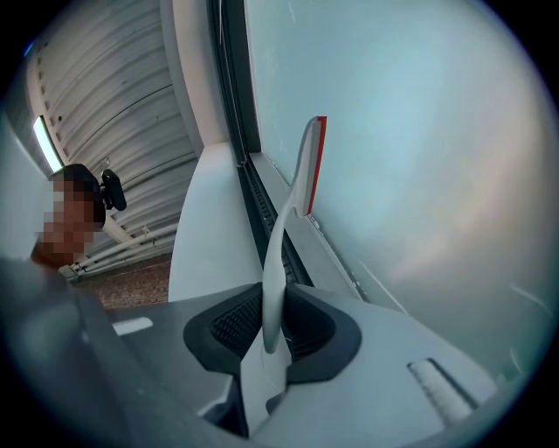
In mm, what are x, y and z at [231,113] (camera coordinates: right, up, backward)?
(-155, 334, -342)

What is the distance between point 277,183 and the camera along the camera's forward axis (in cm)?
32.8

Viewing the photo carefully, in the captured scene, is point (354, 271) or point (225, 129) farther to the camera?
point (225, 129)

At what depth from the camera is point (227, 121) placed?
36.8 centimetres

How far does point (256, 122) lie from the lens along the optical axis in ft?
1.359

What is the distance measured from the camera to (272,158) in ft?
1.246

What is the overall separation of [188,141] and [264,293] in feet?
4.946

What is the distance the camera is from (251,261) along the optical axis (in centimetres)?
28.9

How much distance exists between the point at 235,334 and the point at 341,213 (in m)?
0.155

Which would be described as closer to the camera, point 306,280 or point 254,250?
point 306,280

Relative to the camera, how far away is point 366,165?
9.5cm

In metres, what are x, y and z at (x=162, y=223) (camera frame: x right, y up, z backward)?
(-1.583, -0.067, -1.433)

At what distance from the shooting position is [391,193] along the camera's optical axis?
0.080 metres

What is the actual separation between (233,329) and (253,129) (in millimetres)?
540

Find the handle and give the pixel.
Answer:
(301,175)

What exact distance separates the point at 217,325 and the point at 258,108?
51.7 centimetres

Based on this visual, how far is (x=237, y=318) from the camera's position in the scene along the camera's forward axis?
0.068m
